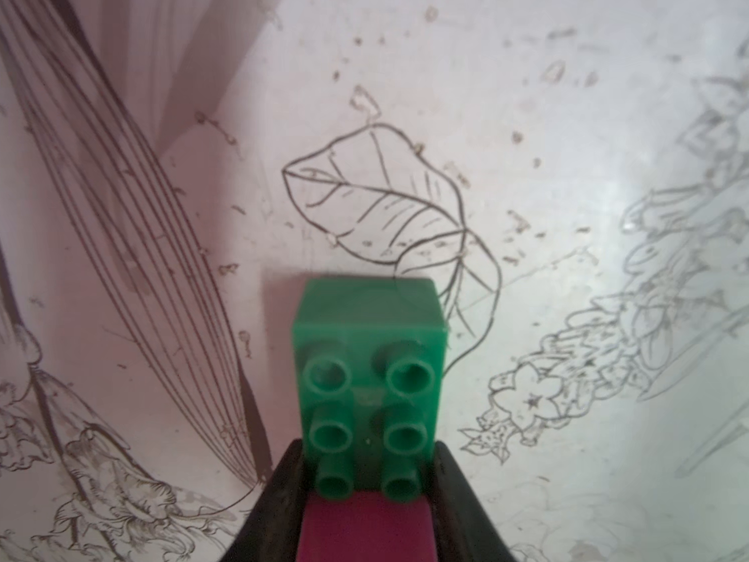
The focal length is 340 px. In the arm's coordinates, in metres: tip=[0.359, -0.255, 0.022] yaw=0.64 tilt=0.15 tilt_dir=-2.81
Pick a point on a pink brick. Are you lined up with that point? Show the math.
Pink brick: at (365, 532)
Where the gripper would land: (369, 460)
Offset right in the picture ≈ 0.002 m
Offset up in the picture ≈ -0.003 m
Picture right, in the arm's axes = (cos(yaw), sin(yaw)) = (cos(0.64), sin(0.64)) = (0.802, 0.597)
Picture up, in the arm's axes = (-sin(yaw), cos(yaw)) = (-0.597, 0.802)
Move = offset right · picture right + offset up · picture up = 0.002 · (0.802, 0.597) + (-0.003) · (-0.597, 0.802) = (0.003, -0.001) m
New position = tip + move = (0.359, -0.255) + (0.003, -0.001) = (0.362, -0.256) m
Length of the move = √(0.003² + (-0.001)²) = 0.003 m
Lined up (within 0.02 m)? 0.003 < 0.02, so yes
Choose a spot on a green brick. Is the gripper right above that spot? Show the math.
Green brick: at (369, 371)
Where the gripper would land: (369, 460)
Offset right in the picture ≈ 0.001 m
Offset up in the picture ≈ 0.035 m
Picture right, in the arm's axes = (cos(yaw), sin(yaw)) = (cos(0.64), sin(0.64)) = (0.802, 0.597)
Picture up, in the arm's axes = (-sin(yaw), cos(yaw)) = (-0.597, 0.802)
Move = offset right · picture right + offset up · picture up = 0.001 · (0.802, 0.597) + 0.035 · (-0.597, 0.802) = (-0.020, 0.029) m
New position = tip + move = (0.359, -0.255) + (-0.020, 0.029) = (0.339, -0.226) m
Length of the move = √((-0.020)² + 0.029²) = 0.035 m
Lined up (within 0.02 m)? 0.035 ≥ 0.02, so no
